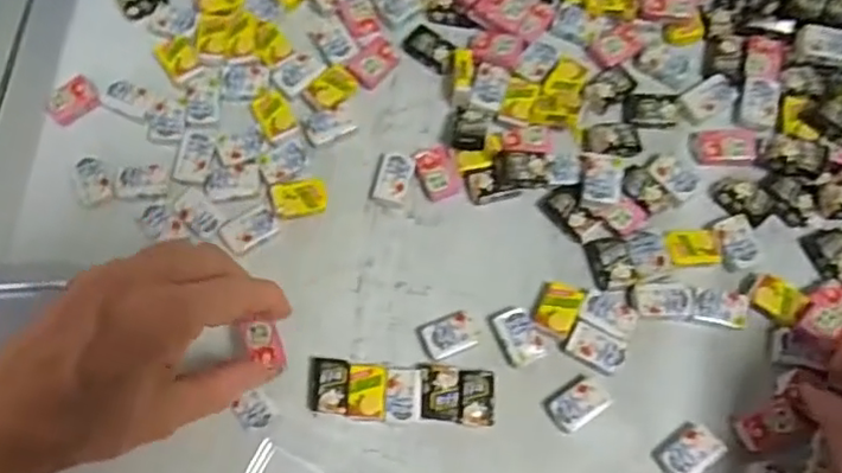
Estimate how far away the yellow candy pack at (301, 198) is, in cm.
36.5
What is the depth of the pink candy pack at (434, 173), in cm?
37.0
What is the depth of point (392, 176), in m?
0.365
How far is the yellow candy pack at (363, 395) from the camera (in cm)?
34.0
